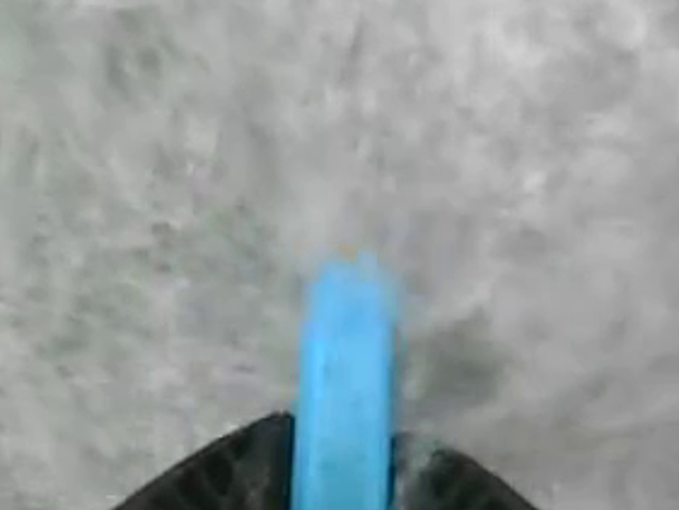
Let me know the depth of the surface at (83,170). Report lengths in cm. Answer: 12 centimeters.
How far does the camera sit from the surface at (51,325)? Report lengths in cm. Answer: 13 centimeters.
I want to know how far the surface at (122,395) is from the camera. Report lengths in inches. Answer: 5 inches.
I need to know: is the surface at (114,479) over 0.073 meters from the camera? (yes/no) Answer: Yes.
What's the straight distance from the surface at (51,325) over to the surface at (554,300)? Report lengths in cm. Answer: 6 centimeters.
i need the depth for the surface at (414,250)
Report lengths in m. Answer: 0.12 meters.
